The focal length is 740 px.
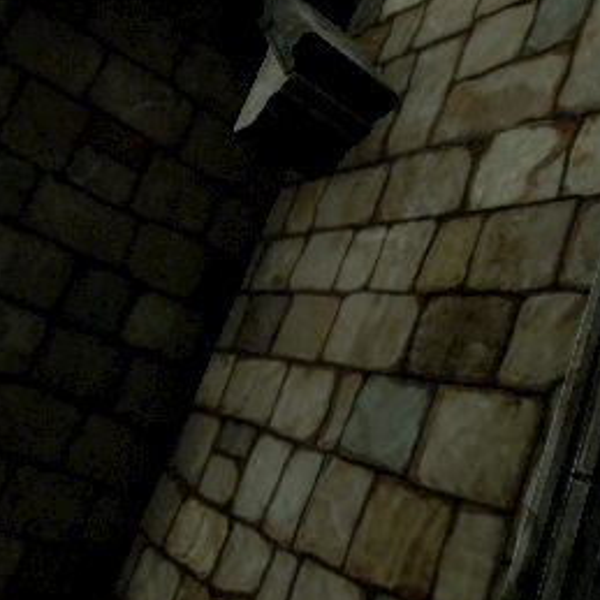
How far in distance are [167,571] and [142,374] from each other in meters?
1.05

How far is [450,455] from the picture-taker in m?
2.45

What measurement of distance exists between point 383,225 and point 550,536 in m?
1.76

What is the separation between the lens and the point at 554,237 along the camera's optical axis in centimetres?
246

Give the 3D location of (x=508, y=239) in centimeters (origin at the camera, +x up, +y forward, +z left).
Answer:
(22, 265, -77)

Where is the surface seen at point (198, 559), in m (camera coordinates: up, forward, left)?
(-1.21, 3.51, 0.46)

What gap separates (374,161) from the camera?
3770mm

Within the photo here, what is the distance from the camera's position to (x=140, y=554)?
402 centimetres

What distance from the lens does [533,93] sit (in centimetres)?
288

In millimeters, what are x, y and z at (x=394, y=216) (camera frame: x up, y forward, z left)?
(384, 3361, -446)

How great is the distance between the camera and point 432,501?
242 centimetres

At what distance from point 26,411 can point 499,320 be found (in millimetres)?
2506

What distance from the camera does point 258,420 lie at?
361 cm

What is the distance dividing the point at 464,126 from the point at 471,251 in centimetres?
70

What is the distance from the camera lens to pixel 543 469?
2.04m

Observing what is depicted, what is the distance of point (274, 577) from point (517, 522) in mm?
1200

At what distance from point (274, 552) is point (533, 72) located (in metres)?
2.21

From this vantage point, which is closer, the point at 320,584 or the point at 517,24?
the point at 320,584

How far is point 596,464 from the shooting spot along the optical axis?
1.97 m
